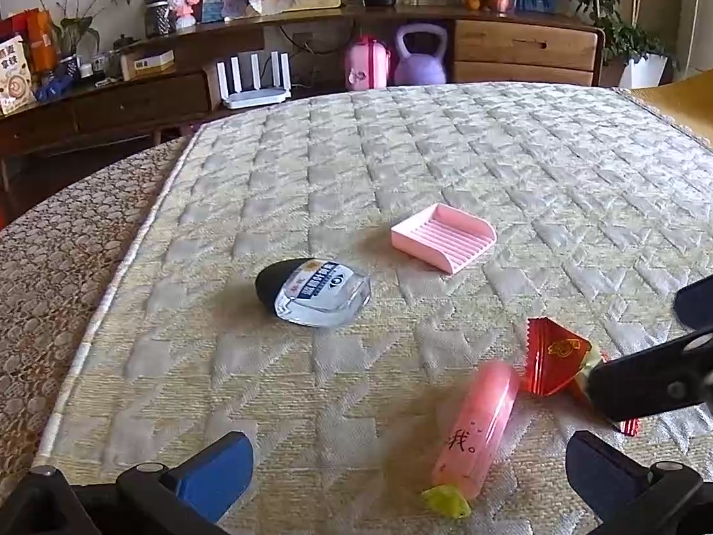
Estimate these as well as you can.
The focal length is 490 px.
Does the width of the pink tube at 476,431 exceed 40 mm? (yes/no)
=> No.
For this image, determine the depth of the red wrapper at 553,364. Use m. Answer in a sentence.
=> The red wrapper at 553,364 is at a depth of 0.169 m.
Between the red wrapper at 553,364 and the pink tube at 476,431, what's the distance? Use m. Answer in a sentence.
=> The 3D distance between the red wrapper at 553,364 and the pink tube at 476,431 comes to 0.039 m.
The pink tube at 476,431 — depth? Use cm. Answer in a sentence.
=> The range from the camera to the pink tube at 476,431 is 15.3 cm.
